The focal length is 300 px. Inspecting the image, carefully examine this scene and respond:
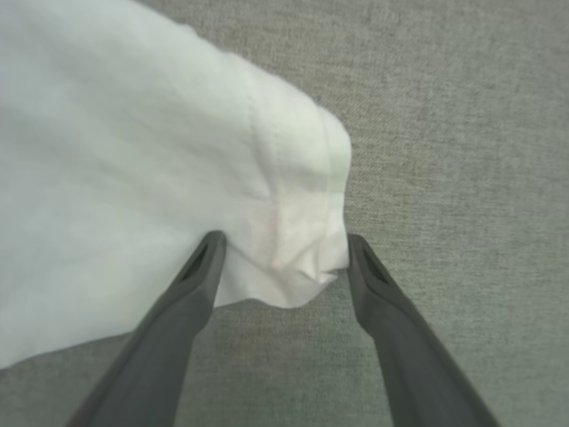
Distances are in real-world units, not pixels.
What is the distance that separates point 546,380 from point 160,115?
0.170 meters

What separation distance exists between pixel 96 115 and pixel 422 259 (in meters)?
0.110

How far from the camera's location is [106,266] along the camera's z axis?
8.6 centimetres

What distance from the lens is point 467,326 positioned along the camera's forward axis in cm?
10.7

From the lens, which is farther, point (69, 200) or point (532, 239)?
point (532, 239)

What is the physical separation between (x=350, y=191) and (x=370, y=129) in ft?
0.068

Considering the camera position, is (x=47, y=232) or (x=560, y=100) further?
(x=560, y=100)

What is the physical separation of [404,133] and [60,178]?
105 millimetres

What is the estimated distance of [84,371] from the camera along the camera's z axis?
0.084m

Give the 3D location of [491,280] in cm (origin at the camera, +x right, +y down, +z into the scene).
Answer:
(7.3, 2.4, 10.8)

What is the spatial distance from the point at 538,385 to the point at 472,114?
107mm

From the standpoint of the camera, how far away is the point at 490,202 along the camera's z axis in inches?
4.15

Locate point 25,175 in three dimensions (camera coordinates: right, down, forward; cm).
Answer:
(-7.4, -1.1, 8.1)

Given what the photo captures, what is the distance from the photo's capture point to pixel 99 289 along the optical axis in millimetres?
86

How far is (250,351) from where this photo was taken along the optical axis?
3.74 inches

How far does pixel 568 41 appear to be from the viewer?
110 millimetres

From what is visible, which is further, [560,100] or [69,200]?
[560,100]

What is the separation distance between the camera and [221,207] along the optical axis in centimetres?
9.2

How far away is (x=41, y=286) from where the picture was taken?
0.270 feet

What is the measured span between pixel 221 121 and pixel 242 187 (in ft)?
0.067

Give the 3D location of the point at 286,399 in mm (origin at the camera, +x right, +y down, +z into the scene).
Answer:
(1, 61, 98)
